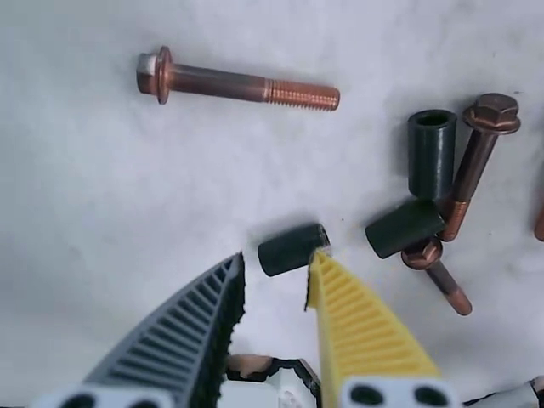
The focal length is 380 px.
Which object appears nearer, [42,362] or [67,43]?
[67,43]

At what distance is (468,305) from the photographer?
21.8 cm

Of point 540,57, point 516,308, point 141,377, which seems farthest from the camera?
point 516,308

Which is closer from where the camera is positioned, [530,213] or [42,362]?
[530,213]

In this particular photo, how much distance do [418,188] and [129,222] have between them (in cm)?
14.0

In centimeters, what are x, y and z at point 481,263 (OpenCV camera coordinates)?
(11.0, 3.0, 20.3)

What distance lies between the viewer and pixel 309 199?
0.184m

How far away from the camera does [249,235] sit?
19.8cm

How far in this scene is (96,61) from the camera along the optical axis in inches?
5.90

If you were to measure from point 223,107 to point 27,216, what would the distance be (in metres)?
0.120

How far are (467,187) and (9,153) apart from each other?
0.206 meters

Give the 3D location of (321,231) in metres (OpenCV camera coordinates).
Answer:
(0.024, 0.012, 0.186)

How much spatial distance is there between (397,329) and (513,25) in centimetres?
11.7

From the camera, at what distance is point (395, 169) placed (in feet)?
0.567

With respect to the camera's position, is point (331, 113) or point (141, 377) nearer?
point (141, 377)

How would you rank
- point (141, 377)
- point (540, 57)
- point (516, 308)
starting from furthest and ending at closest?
point (516, 308) > point (540, 57) > point (141, 377)

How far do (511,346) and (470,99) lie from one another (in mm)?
176

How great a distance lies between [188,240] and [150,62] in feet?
0.307

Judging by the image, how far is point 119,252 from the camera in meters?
0.208

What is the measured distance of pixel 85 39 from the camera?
0.145m

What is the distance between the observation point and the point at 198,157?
173 mm

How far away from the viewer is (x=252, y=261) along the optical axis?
20.8 cm

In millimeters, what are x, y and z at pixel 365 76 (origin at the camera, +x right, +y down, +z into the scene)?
(36, -50, 150)
